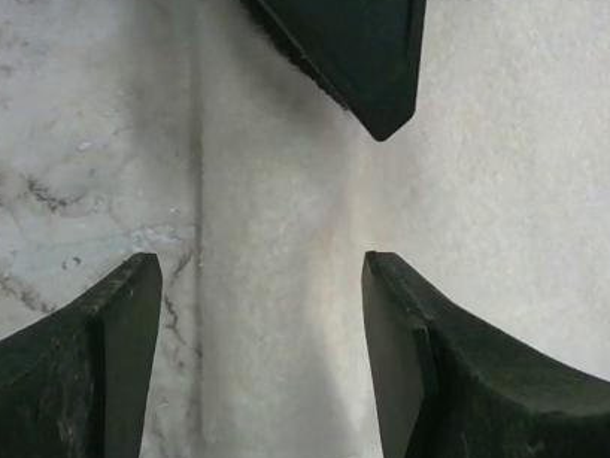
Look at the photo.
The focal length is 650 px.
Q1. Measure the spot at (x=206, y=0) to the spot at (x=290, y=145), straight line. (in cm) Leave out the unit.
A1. 7.0

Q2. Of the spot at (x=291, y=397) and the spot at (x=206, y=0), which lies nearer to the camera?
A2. spot at (x=291, y=397)

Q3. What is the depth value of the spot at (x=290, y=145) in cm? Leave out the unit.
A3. 21.7

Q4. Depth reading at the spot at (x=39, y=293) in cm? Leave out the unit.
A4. 20.8

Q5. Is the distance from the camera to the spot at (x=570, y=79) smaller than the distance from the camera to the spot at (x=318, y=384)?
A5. No

